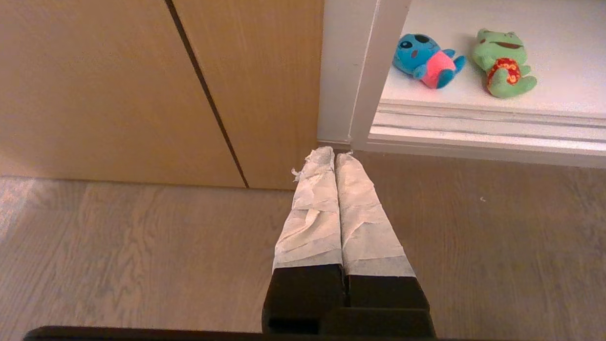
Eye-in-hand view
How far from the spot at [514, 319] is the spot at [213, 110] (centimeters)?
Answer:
69.6 centimetres
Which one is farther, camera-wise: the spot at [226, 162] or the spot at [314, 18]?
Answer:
The spot at [226, 162]
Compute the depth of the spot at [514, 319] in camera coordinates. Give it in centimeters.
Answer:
62.8 centimetres
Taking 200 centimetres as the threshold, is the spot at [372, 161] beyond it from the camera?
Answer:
Nope
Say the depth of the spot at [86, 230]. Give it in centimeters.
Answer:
71.3 centimetres
